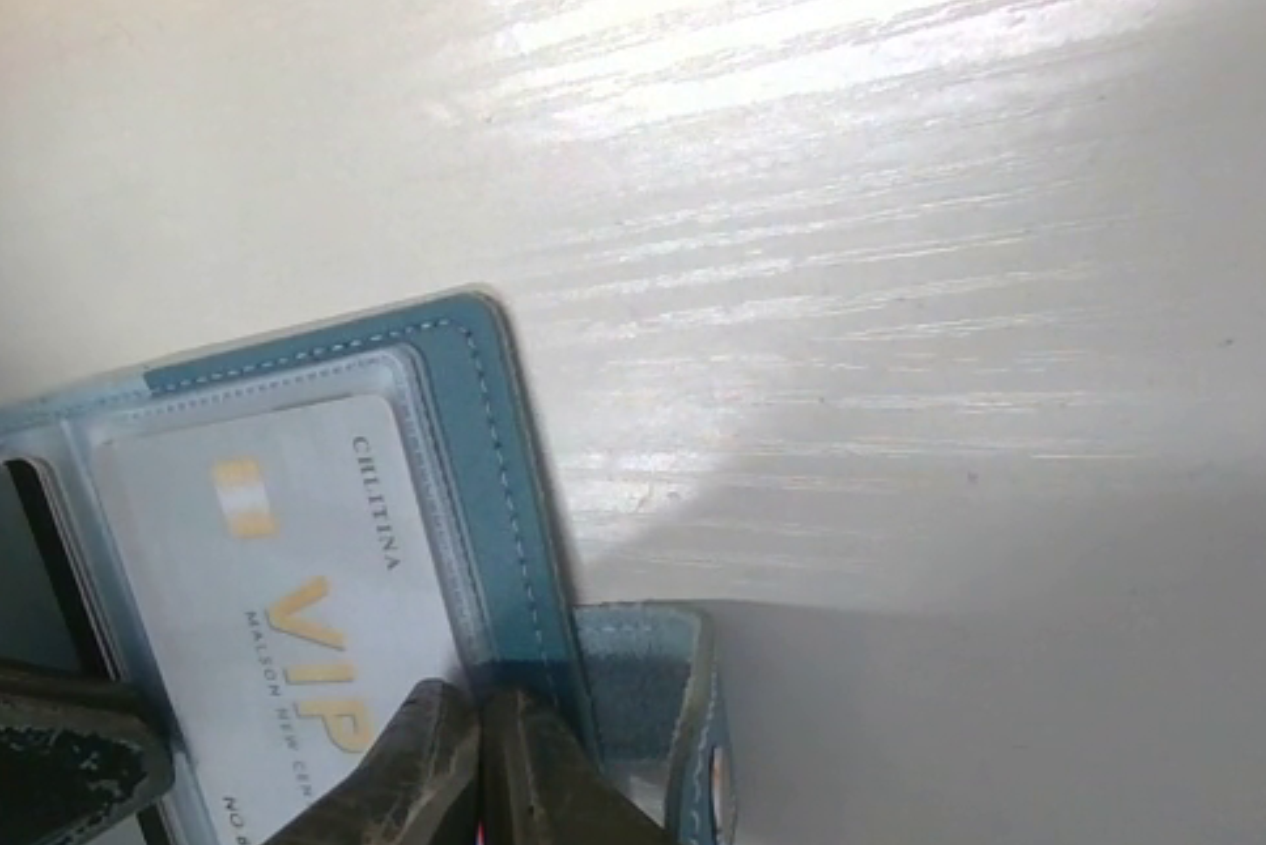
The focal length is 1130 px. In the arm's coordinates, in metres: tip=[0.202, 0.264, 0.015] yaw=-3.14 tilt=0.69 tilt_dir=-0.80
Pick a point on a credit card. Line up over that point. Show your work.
Credit card: pixel (268, 524)
Going straight down, the gripper lands at: (482, 709)
Offset right in the picture ≈ -0.038 m
Offset up in the picture ≈ 0.017 m
Picture right, in the arm's axes = (cos(yaw), sin(yaw)) = (cos(-3.14), sin(-3.14)) = (-1.000, -0.002)
Picture up, in the arm's axes = (-sin(yaw), cos(yaw)) = (0.002, -1.000)
Move = offset right × picture right + offset up × picture up = -0.038 × (-1.000, -0.002) + 0.017 × (0.002, -1.000) = (0.038, -0.017) m
Target = tip + move = (0.202, 0.264) + (0.038, -0.017) = (0.240, 0.247) m
Distance to move = √(0.038² + (-0.017)²) = 0.042 m
Lined up to begin with (within 0.02 m)? 0.042 ≥ 0.02, so no
